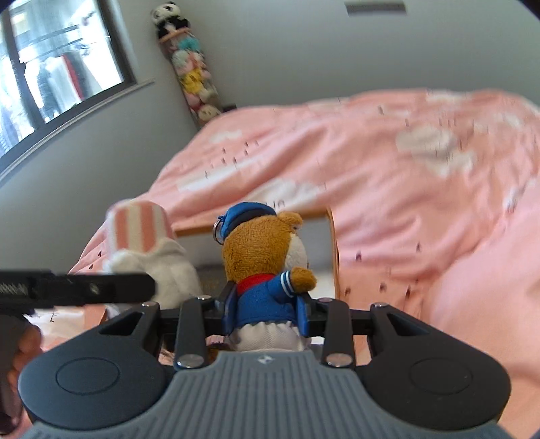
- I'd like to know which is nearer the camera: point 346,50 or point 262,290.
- Point 262,290
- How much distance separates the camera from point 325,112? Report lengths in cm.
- 70 centimetres
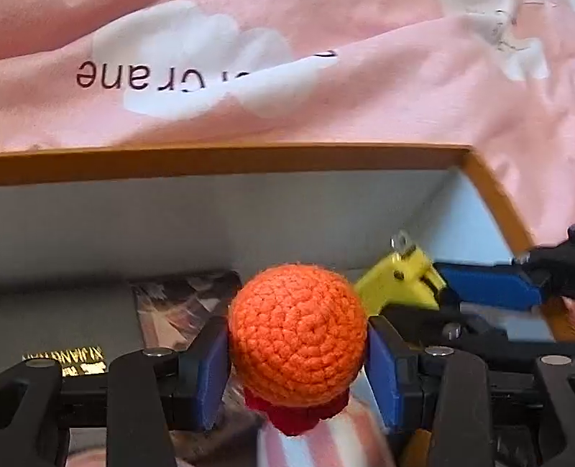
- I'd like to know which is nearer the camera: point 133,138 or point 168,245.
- Point 168,245
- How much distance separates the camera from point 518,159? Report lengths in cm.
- 35 centimetres
